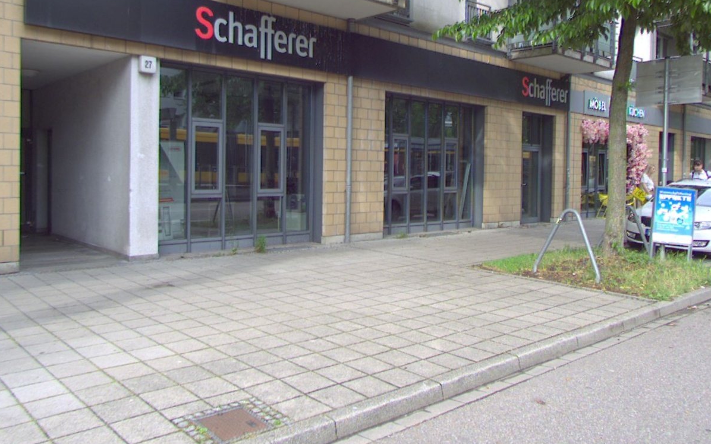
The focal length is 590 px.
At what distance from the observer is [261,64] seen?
9.84 metres

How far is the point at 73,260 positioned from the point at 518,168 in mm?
11173

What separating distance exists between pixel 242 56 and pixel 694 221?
7.77 meters

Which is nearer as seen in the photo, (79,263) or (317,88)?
(79,263)

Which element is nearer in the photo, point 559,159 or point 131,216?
point 131,216

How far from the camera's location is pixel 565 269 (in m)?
9.18

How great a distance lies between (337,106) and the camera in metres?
11.2

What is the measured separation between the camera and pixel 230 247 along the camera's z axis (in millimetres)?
10057

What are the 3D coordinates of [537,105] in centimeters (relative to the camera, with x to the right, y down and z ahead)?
(492, -304, 1619)

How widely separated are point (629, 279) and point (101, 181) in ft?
26.4

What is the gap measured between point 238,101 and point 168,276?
12695 mm

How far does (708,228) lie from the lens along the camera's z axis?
11.6 metres

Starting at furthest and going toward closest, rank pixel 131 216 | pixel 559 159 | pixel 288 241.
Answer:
pixel 559 159, pixel 288 241, pixel 131 216

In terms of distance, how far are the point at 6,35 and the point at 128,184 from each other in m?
2.52

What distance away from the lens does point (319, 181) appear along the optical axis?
36.9 ft

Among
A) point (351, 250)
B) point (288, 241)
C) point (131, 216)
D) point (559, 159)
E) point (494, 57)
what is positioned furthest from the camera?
point (559, 159)

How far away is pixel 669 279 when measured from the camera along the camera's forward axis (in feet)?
27.3

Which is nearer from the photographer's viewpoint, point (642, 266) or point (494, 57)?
point (642, 266)

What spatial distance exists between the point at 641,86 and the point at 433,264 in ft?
15.8

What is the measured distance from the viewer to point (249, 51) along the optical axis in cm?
952

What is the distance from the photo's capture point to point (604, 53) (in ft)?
52.5

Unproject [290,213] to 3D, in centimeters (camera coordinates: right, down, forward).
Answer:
(-151, -19, 1367)

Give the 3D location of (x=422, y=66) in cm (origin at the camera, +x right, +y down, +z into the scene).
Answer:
(141, -318, 1248)
